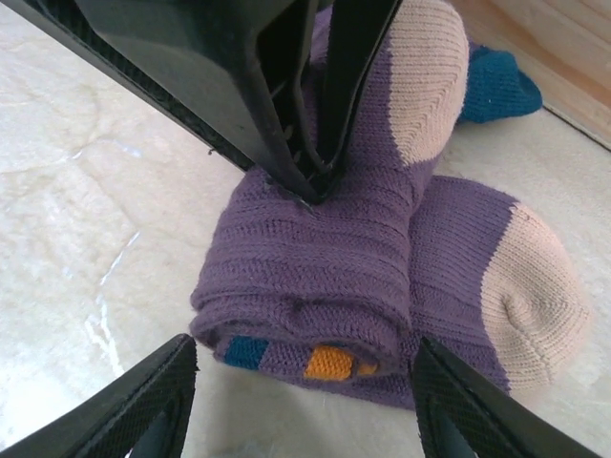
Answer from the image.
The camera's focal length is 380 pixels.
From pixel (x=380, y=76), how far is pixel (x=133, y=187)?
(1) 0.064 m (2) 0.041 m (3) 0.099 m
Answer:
3
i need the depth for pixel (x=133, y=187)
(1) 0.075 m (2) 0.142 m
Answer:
2
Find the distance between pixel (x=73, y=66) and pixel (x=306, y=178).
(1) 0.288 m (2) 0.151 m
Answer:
2
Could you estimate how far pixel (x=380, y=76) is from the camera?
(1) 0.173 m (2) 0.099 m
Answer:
2
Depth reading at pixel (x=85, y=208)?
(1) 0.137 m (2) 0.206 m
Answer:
1
